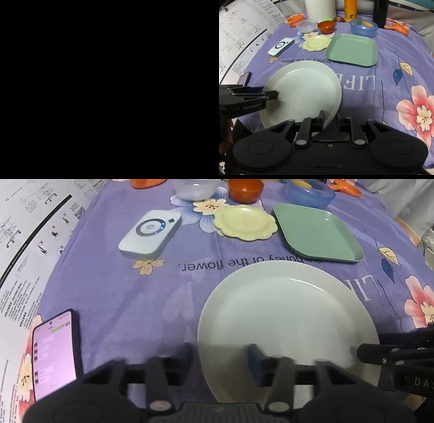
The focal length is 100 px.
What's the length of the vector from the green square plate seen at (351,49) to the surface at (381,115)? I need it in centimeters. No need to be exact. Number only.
20
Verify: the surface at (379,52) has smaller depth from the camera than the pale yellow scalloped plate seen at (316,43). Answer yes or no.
Yes
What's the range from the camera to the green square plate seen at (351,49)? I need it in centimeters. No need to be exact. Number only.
27
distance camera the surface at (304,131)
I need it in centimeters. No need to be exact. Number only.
7
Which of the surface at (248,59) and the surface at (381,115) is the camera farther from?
surface at (248,59)
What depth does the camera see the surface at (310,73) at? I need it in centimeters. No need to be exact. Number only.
22
